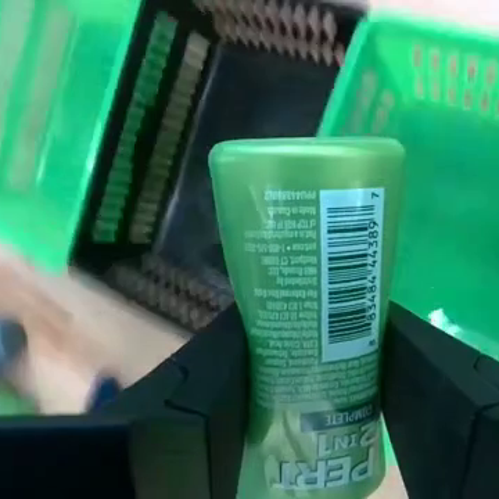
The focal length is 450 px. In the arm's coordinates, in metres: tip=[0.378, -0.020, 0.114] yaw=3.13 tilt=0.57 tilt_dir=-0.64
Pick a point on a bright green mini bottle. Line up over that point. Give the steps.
Bright green mini bottle: pixel (311, 277)
Where the gripper would land: (320, 325)
Error right in the image ~ 0.012 m
Error up in the image ~ 0.015 m
Image right, in the arm's axes = (cos(yaw), sin(yaw)) = (cos(3.13), sin(3.13)) = (-1.000, 0.012)
Image up, in the arm's axes = (-sin(yaw), cos(yaw)) = (-0.012, -1.000)
Move = error right * image right + error up * image up = 0.012 * (-1.000, 0.012) + 0.015 * (-0.012, -1.000) = (-0.012, -0.015) m
New position = tip + move = (0.378, -0.020) + (-0.012, -0.015) = (0.366, -0.035) m
Length of the move = sqrt((-0.012)**2 + (-0.015)**2) = 0.019 m
Lined up before moving (within 0.02 m)? 0.019 < 0.02, so yes
